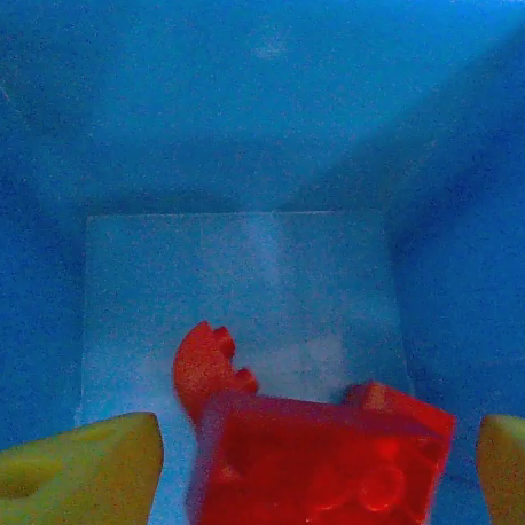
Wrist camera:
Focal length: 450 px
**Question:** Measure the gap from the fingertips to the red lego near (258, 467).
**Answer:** Close to 1.3 centimetres.

